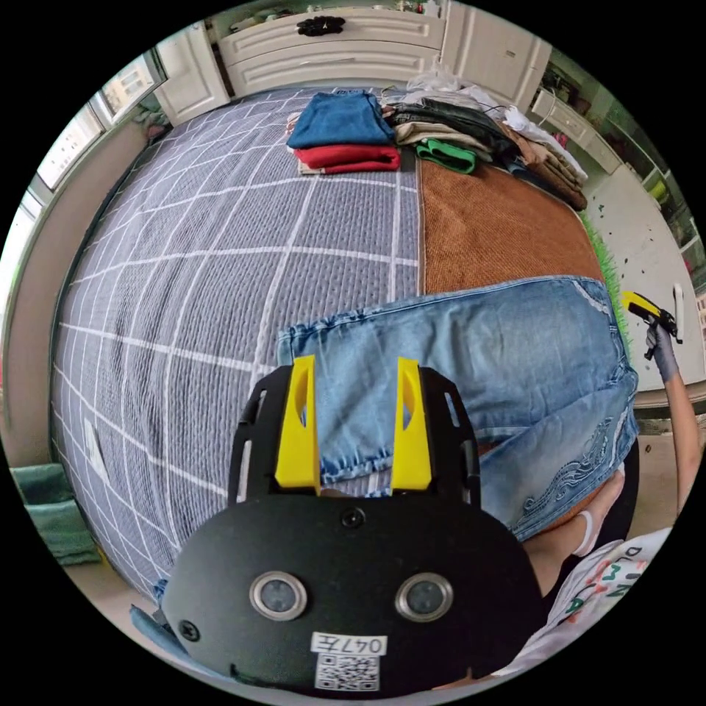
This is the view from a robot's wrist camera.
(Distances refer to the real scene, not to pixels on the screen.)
I'd like to know the distance between the point at (352,425) and the point at (232,294).

~0.303 m

Okay, the point at (513,413) versus the point at (232,294): which one's closer to the camera?

The point at (513,413)

How far from the camera would you say the point at (384,198) is?

~0.371 m

